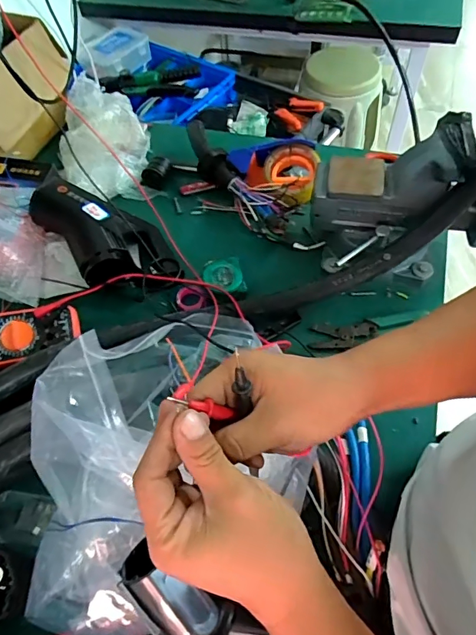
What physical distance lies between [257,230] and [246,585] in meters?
0.536

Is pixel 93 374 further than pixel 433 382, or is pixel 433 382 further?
pixel 93 374

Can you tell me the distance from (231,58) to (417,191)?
166.2cm

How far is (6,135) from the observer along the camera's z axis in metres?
0.730

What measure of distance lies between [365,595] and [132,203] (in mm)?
672

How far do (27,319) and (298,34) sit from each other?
3.294 ft

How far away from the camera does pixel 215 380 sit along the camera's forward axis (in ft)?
0.969

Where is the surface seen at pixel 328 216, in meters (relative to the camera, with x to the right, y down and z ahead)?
(0.132, -0.147, 0.650)

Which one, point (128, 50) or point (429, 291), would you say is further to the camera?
point (128, 50)

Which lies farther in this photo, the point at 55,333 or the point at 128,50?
the point at 128,50

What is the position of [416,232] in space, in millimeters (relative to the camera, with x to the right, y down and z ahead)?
(236, -112, 590)

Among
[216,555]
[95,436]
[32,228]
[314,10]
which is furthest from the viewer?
[314,10]

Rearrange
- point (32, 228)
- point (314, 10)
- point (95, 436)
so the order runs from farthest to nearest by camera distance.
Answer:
point (314, 10), point (32, 228), point (95, 436)

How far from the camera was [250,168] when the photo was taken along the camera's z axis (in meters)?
0.780

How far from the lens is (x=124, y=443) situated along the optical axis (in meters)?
0.459

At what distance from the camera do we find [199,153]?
80.1cm

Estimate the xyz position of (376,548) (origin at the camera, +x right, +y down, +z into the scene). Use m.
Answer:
(0.138, 0.230, 0.445)

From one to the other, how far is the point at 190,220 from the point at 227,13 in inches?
28.41

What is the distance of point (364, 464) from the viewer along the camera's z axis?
490 mm

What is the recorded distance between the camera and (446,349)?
322 mm

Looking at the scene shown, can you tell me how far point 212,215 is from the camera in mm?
774

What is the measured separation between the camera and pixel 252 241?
735 mm

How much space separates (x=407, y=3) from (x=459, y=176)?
0.930 m
